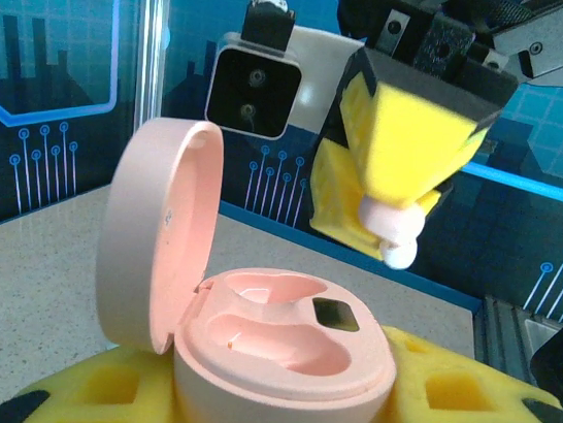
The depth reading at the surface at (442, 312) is 632 mm.
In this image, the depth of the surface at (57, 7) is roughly 598 mm.
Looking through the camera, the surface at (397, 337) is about 80 mm away.
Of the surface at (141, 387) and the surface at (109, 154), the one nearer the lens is the surface at (141, 387).
